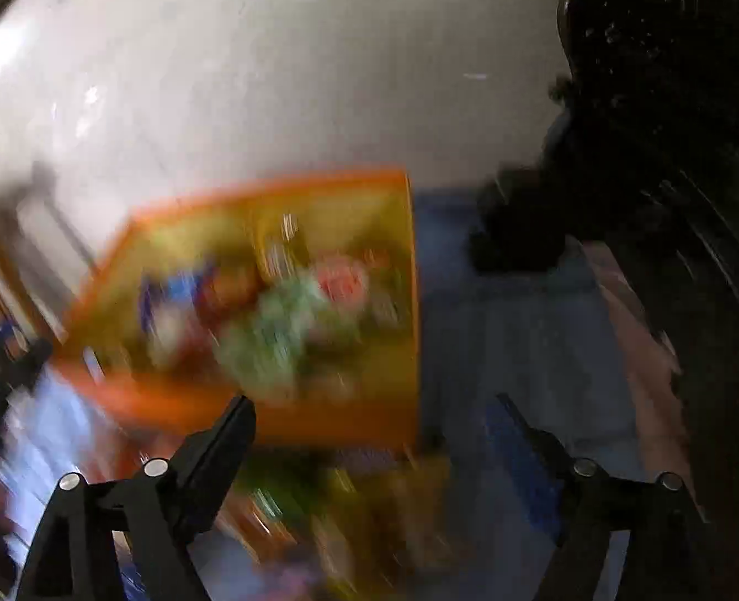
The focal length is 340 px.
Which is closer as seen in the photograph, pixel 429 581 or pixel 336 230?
pixel 429 581

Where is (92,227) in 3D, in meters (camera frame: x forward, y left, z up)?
(0.454, 0.499, 0.134)

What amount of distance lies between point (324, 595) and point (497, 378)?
23.3cm

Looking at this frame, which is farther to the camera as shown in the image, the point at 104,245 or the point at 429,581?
the point at 104,245

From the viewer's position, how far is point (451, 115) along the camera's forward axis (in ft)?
1.073

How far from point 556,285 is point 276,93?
1.214 feet

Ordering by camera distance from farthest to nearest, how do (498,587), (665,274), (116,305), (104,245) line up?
(104,245) > (116,305) > (665,274) > (498,587)

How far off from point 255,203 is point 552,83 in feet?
1.148

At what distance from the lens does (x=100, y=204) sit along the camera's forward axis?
16.50 inches

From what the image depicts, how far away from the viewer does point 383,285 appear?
32.8 centimetres

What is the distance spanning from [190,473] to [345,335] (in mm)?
236

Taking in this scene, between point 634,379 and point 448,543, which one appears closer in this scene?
point 448,543

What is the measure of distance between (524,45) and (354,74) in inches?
7.19

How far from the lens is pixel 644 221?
0.255 metres

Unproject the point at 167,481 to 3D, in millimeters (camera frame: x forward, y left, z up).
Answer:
(64, 49, -44)

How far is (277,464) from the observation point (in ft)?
0.736

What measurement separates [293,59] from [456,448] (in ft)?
1.307

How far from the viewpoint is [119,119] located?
0.312 meters

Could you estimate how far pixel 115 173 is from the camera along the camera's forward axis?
0.378 meters

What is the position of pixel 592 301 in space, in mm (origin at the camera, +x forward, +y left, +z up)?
(306, -236, 0)

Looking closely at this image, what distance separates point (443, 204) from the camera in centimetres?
40.8

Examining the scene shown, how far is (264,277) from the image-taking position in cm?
35.5

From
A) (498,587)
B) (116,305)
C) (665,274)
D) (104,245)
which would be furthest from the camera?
(104,245)
